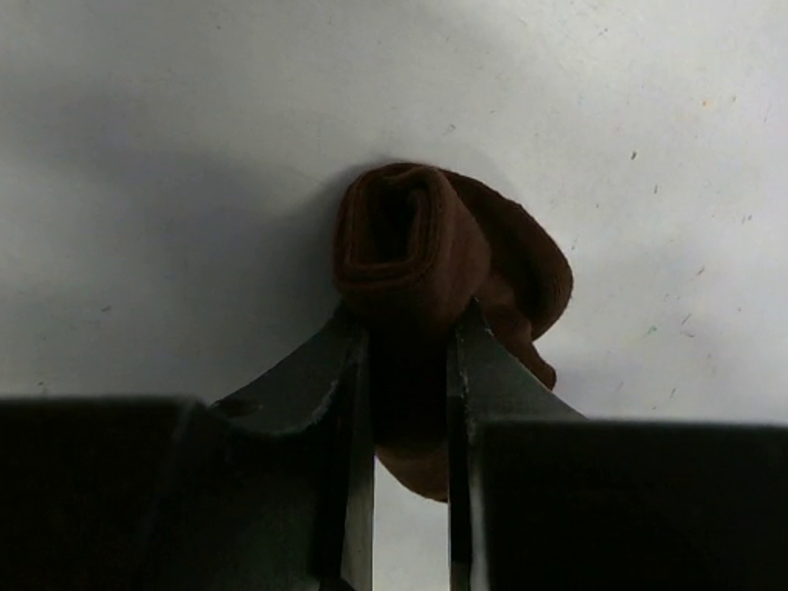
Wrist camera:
how far the dark brown fabric sock from gripper fingers
Answer in centimeters.
3.4 centimeters, roughly.
